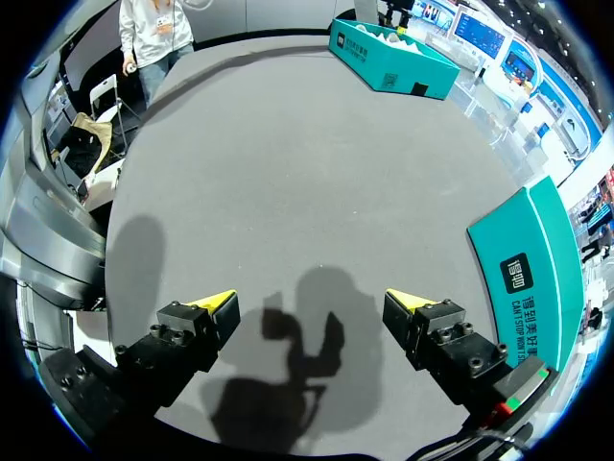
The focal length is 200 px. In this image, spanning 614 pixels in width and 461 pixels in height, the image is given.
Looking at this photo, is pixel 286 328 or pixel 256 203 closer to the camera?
pixel 286 328

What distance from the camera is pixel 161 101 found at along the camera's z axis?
15.23 inches

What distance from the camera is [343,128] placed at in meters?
0.349

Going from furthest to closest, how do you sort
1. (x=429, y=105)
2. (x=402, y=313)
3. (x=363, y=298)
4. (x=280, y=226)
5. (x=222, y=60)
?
(x=222, y=60) > (x=429, y=105) > (x=280, y=226) > (x=363, y=298) > (x=402, y=313)

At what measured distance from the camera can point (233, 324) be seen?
0.321ft

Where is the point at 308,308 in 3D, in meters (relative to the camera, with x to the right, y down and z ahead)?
(-0.001, 0.100, 0.219)

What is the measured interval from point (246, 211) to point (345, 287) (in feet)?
0.530

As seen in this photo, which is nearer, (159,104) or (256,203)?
(256,203)

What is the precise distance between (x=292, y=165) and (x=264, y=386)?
30.4 cm

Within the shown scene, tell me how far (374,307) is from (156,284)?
0.287m

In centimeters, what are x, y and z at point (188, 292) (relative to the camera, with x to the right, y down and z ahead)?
(-15.1, 8.9, 21.3)

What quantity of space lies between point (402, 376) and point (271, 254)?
237 mm

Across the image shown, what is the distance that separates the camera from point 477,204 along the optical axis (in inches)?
11.94

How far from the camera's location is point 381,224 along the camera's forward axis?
0.270 m

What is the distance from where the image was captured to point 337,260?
0.804 feet

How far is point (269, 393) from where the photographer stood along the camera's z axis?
0.558 ft

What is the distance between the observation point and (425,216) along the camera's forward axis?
0.921ft

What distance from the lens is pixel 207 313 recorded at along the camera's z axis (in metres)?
0.074

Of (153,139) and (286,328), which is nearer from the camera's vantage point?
(286,328)

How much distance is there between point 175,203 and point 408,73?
59.9 cm

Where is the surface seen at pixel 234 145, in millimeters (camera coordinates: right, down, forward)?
(-127, -131, 314)

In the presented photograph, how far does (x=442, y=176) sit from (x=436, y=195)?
0.059 metres

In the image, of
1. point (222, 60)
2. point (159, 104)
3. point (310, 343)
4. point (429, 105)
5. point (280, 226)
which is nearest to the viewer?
point (310, 343)
